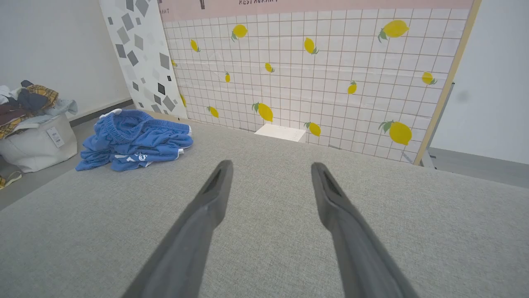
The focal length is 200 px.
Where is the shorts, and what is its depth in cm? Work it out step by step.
Position in the image: (132, 142)
Opposite edges: (85, 140), (193, 140)
Apparent size = 193 - 85 = 108 px
True size: about 20.2 cm
Depth = focal length * true size / apparent size = 200 * 20.2 / 108 = 37.4 cm
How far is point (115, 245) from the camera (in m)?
0.244
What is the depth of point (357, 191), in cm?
29.9
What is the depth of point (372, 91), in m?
0.751
